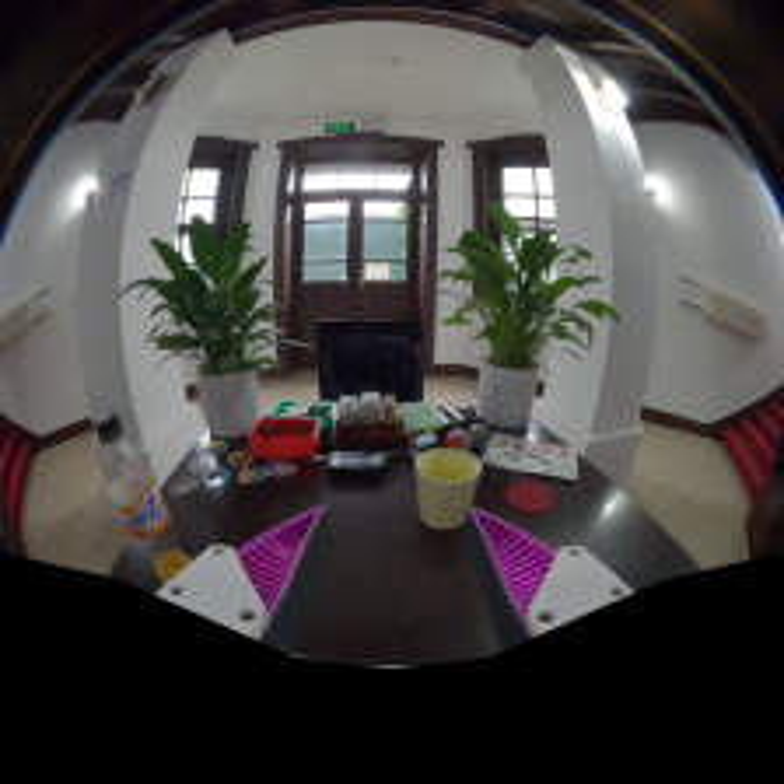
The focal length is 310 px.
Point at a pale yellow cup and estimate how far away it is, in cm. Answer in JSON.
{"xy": [446, 488], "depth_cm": 38.0}
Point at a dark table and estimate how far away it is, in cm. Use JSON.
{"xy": [369, 579], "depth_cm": 32.7}
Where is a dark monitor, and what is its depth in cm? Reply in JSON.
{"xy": [369, 362], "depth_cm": 114.6}
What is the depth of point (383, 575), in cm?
33.3
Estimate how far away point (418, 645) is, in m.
0.231
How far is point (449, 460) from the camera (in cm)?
45.4
